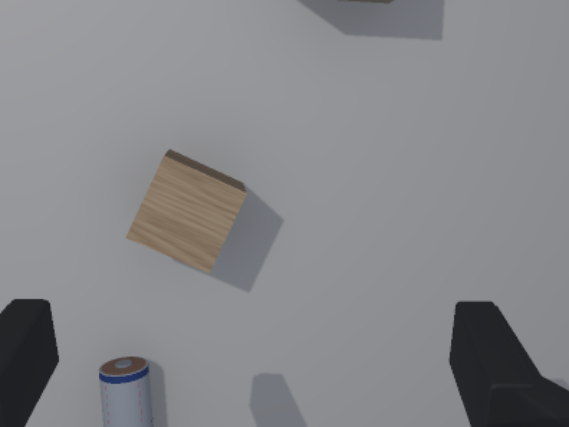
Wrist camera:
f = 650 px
planar gripper move to the battery near 127,410: Left: 6.2 centimeters; down: 10.1 centimeters
remaining gripper advance to the cube near 187,212: 9.8 centimeters
required lateral move for the cube near 187,212: Left
